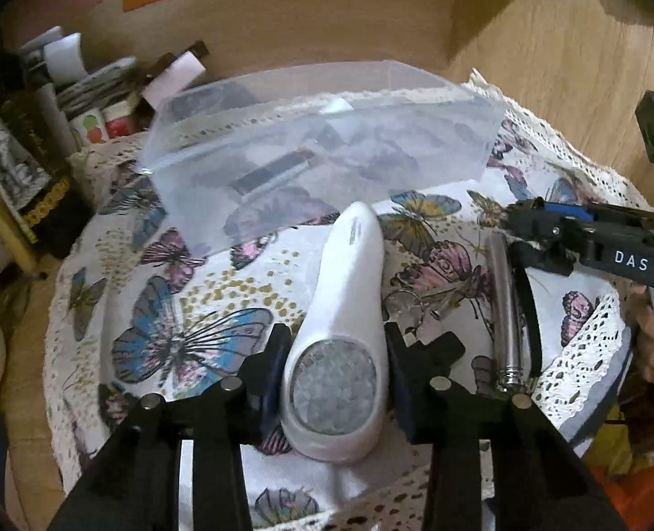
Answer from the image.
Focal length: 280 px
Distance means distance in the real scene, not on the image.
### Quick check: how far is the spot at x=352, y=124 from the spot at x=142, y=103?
0.255 m

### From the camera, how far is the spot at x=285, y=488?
0.089 m

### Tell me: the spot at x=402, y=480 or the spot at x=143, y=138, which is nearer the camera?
The spot at x=402, y=480

